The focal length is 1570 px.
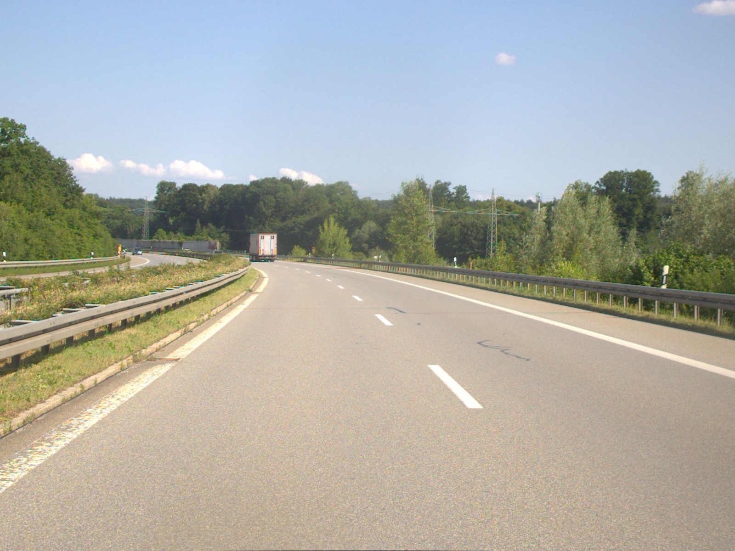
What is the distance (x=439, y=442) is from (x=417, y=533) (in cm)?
408

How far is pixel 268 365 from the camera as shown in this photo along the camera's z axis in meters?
21.2

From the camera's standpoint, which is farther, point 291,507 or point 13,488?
point 13,488

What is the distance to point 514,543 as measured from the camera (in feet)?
27.4

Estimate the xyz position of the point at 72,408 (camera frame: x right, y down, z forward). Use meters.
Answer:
(-2.88, 1.29, 15.33)

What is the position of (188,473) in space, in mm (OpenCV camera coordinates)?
(-1233, 1354, 10832)

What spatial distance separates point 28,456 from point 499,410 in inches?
210

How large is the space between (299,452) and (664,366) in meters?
10.4

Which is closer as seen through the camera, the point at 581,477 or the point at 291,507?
the point at 291,507

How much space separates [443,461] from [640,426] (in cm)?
310

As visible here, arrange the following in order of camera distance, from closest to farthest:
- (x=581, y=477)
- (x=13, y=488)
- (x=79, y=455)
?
(x=13, y=488), (x=581, y=477), (x=79, y=455)

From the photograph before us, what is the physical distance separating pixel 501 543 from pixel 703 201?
52.0m

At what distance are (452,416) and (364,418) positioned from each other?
0.86 m

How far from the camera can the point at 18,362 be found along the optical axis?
18191 millimetres

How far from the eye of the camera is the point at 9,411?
13.6m

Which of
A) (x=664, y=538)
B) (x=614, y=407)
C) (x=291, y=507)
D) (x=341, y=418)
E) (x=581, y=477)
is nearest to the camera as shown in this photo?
(x=664, y=538)

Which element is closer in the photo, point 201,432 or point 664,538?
point 664,538

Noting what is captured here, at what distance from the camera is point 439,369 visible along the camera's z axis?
68.3 feet

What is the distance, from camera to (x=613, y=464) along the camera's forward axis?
1154 cm

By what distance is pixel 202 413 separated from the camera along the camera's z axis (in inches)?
586

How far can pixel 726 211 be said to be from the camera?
2237 inches

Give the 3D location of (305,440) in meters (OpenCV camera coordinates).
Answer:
(-0.50, 1.34, 12.81)

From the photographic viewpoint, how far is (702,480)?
10.7 metres
